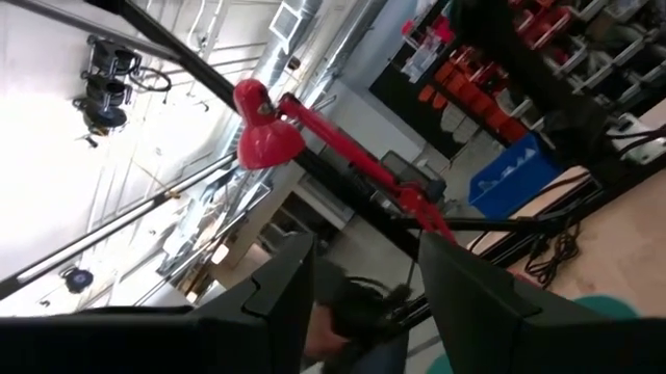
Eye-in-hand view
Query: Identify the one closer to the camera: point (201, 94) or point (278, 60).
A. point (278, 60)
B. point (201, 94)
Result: B
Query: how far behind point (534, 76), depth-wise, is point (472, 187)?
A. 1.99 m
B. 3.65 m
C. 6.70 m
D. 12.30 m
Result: A
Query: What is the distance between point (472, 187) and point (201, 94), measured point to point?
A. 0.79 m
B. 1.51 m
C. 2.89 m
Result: C
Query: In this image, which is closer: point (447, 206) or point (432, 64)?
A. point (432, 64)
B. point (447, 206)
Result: A
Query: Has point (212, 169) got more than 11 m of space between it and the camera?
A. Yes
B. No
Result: B
